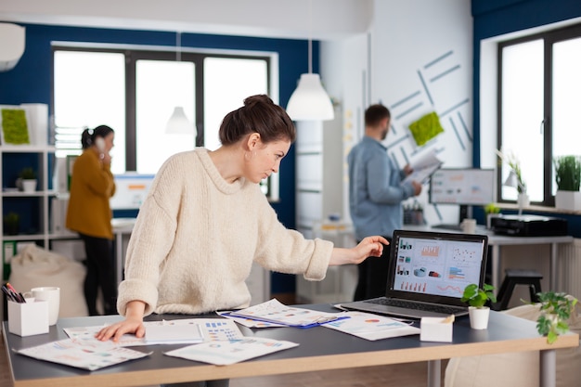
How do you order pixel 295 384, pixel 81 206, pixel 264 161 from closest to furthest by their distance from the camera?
1. pixel 264 161
2. pixel 295 384
3. pixel 81 206

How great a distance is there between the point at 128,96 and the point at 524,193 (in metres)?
3.62

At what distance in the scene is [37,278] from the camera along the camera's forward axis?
592 centimetres

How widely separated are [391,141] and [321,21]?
1.10 m

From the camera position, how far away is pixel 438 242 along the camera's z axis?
2.74 m

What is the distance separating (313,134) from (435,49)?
4.83ft

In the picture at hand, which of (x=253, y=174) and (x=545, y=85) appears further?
(x=545, y=85)

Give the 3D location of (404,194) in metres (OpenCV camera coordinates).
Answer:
(0.78, 0.01, 5.47)

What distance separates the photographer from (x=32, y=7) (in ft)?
18.5

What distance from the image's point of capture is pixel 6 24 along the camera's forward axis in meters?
5.88

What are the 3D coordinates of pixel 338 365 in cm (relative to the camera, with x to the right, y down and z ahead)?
(12, 44, 207)

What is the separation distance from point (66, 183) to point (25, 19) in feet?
4.44

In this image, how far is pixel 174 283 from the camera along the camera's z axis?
252 cm

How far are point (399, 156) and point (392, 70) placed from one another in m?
0.69

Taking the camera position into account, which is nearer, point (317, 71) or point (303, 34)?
point (303, 34)

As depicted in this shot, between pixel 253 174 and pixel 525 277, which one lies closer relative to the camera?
pixel 253 174

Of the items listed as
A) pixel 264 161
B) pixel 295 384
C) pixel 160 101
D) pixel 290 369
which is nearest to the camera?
pixel 290 369

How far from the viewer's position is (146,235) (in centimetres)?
237

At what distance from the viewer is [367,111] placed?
213 inches

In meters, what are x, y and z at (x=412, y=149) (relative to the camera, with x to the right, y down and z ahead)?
(0.99, -0.35, 6.47)

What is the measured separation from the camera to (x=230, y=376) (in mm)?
1975

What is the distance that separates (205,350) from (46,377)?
1.35ft

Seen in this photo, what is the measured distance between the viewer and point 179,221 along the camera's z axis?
248 cm
